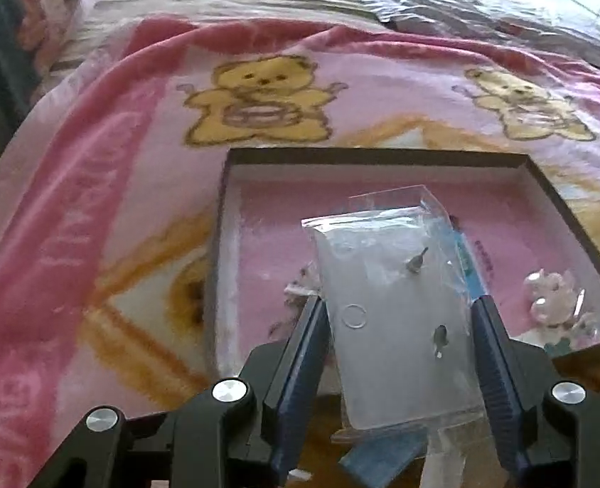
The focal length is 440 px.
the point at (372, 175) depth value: 40.2 centimeters
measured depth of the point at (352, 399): 11.2 centimeters
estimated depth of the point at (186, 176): 40.5 centimeters
